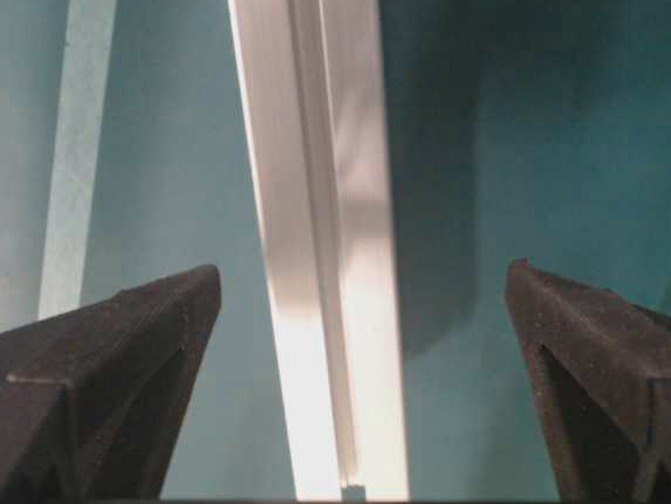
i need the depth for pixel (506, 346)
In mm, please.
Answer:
about 248 millimetres
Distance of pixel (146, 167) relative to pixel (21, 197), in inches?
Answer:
about 1.4 inches
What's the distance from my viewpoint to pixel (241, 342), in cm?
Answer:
about 24.0 centimetres
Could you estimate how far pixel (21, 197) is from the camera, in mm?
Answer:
about 216 millimetres
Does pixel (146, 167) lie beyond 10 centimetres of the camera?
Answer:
yes
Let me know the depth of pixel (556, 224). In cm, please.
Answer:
about 23.2 centimetres
